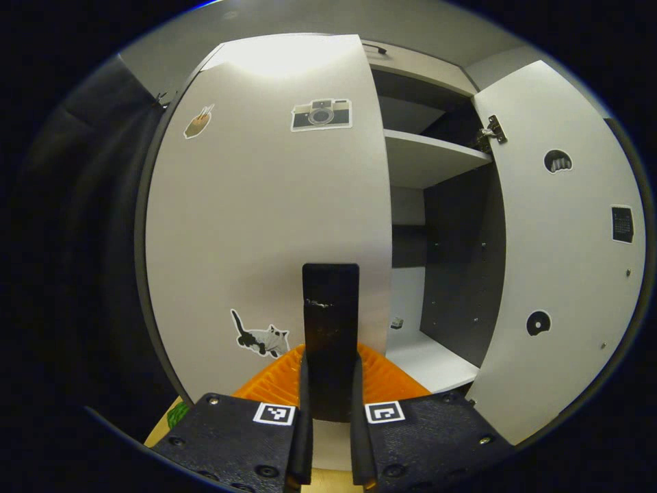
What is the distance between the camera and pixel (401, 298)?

547 mm

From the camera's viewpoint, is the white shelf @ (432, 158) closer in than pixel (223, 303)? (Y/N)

N

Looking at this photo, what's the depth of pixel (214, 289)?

173 mm

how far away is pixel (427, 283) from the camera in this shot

526 mm

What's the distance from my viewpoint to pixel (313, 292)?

122 mm

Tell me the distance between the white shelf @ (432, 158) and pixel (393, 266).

323 mm

